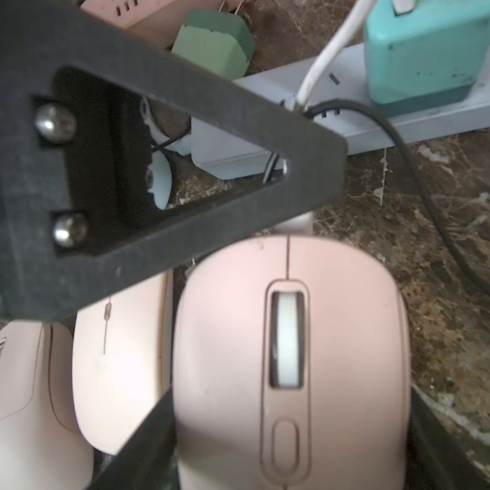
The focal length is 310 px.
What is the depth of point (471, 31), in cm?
9.7
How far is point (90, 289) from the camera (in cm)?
7.1
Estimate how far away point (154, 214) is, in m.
0.094
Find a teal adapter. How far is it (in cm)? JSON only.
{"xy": [424, 46], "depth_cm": 10.1}
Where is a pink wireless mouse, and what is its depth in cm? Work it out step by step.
Position in the image: (292, 376)
Opposite edges: (173, 365), (409, 365)
Apparent size = 409 - 173 = 236 px
Real size ≈ 5.5 cm
Distance from the camera = focal length * real size / apparent size = 310 * 5.5 / 236 = 7.2 cm
